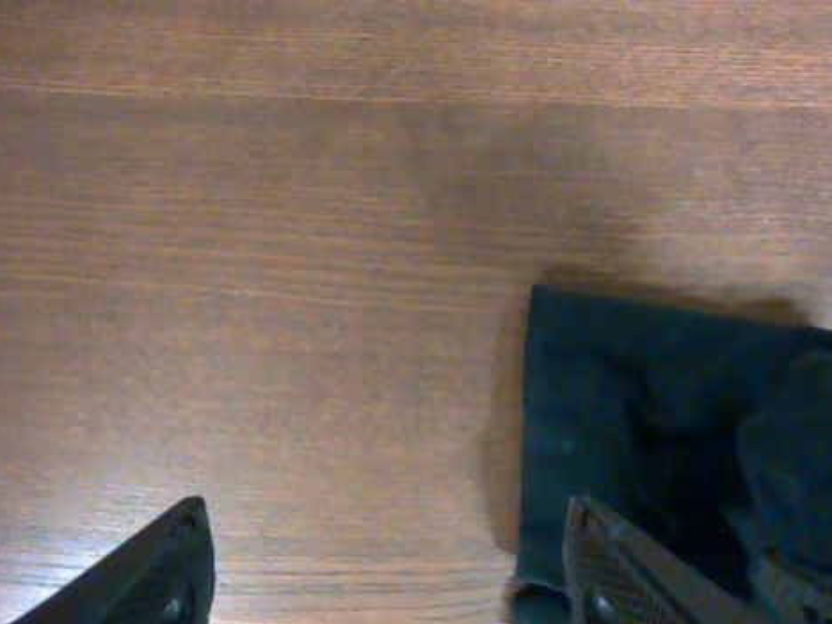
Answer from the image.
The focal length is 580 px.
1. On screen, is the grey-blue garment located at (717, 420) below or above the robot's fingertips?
The grey-blue garment located at (717, 420) appears above the robot's fingertips in the picture.
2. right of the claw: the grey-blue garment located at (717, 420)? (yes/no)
Yes
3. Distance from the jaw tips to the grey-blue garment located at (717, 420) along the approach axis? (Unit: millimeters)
Close to 165 mm.
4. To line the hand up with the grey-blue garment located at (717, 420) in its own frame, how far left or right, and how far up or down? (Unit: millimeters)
Move 162 mm to the right and 98 mm down.
